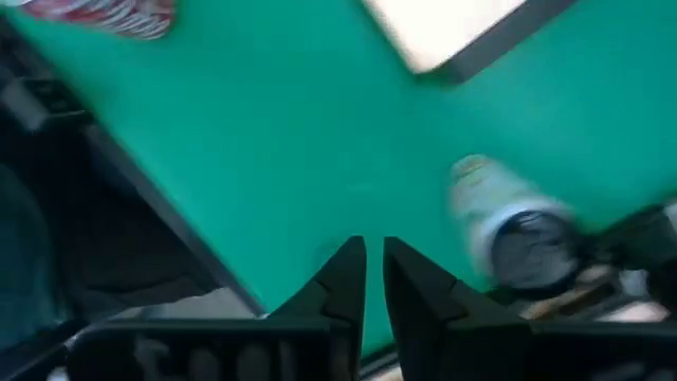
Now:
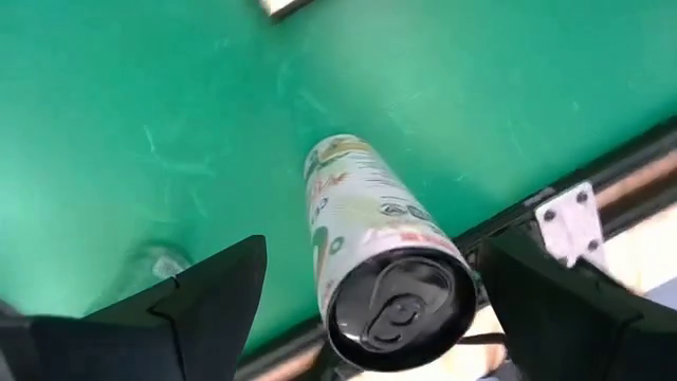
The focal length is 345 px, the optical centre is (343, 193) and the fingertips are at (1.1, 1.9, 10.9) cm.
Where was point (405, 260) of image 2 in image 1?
[529, 221]
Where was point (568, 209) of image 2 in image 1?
out of view
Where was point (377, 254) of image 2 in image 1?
[510, 218]
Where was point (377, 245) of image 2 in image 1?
[507, 213]
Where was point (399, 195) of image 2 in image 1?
[520, 185]
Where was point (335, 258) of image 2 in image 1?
[482, 225]
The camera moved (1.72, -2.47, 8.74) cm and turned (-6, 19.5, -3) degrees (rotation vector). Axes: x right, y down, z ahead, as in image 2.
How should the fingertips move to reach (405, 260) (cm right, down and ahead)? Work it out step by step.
Same point in image 1: (529, 221)
Lens distortion: small
With the camera's turn undone = (529, 221) rotated by (6, -19.5, 3) degrees = (396, 189)
Shift in y = 189 − 260 = -71 px
Pixels from centre = 189 − 193 = -4 px
Depth = (focal length × move down − pixels from centre × move ahead) ÷ shift = (345 × (-2.47) − (-4) × 8.74) ÷ (-71) = (-852.15 − (-34.96)) ÷ (-71) = -817.19 ÷ (-71) = 11.5 cm
Right of the camera = (x − centre x) × depth ÷ focal length = (405 − 343) × 11.5 ÷ 345 = 2.1 cm
Down from the camera = (y − centre y) × depth ÷ focal length = (260 − 193) × 11.5 ÷ 345 = 2.2 cm
From the fingertips = (right, down, depth) − fingertips = (2.1, 2.2, 11.5) − (1.1, 1.9, 10.9) = (1.0, 0.3, 0.6) cm
Would the fingertips close on that exact spot? yes
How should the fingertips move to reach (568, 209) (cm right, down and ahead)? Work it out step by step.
Same point in image 1: out of view, so can't triangulate
Depth by eye ≈ 28.4 cm
Right of the camera ≈ 18.7 cm
Down from the camera ≈ 1.3 cm
From the fingertips = (right, down, depth) − fingertips = (18.7, 1.3, 28.4) − (1.1, 1.9, 10.9) = (17.6, -0.6, 17.5) cm
Would the fingertips close on that exact spot? no
